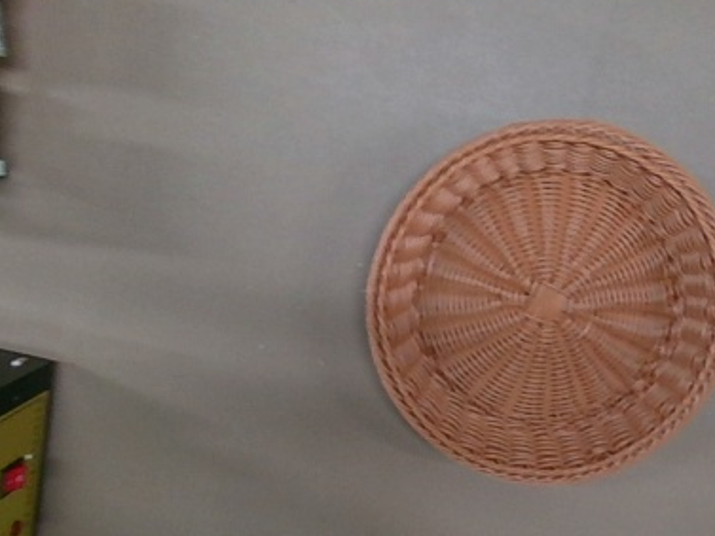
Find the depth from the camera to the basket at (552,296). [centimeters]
60 centimeters
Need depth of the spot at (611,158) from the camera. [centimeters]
56 centimeters
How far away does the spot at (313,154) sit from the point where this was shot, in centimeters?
63 centimeters
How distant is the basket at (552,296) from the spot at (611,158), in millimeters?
123 millimeters
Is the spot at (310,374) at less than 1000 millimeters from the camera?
yes
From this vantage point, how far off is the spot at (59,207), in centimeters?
65 centimeters
